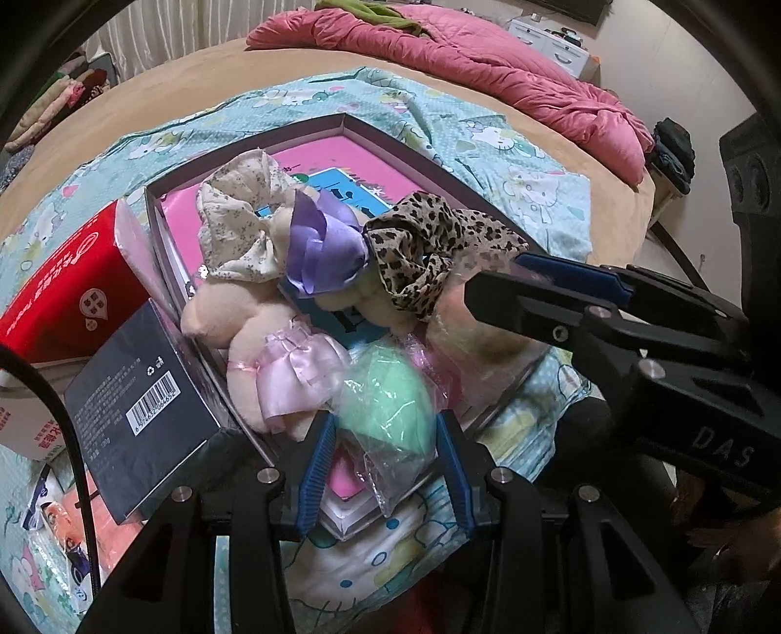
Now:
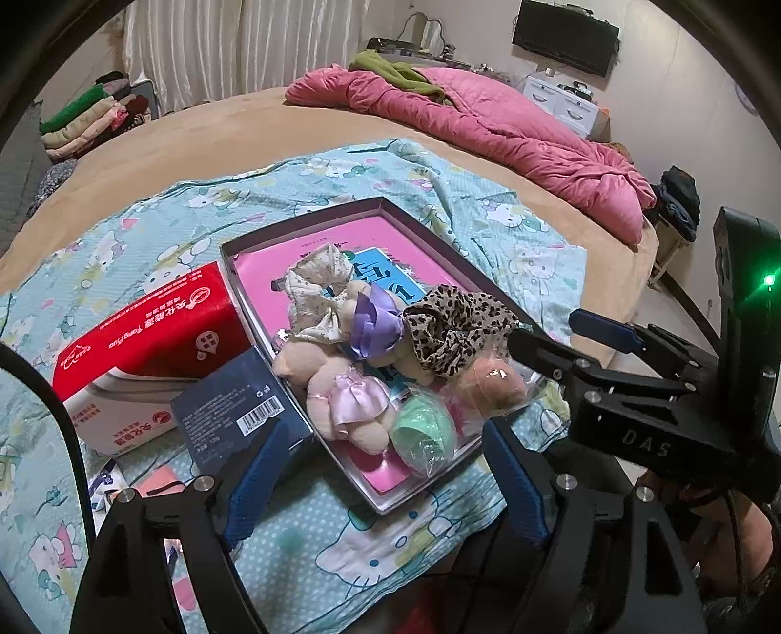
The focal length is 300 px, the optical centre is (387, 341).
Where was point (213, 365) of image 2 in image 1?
[103, 335]
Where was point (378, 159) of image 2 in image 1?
[344, 86]
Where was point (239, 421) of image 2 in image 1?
[129, 413]
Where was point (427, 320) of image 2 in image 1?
[399, 235]
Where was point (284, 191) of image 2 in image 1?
[233, 125]
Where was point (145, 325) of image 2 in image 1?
[35, 296]
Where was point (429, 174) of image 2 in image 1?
[403, 96]
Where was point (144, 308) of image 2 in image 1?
[39, 276]
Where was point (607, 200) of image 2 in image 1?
[606, 135]
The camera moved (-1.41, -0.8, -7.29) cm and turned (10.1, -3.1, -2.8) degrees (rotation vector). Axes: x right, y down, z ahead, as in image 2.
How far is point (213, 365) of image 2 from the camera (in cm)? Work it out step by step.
Same point in image 1: (103, 335)
Lens distortion: too large to triangulate
Estimated depth ~ 18.1 cm
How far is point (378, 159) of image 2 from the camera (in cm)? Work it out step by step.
Same point in image 1: (344, 86)
Lens distortion: too large to triangulate
Estimated depth ~ 54.3 cm
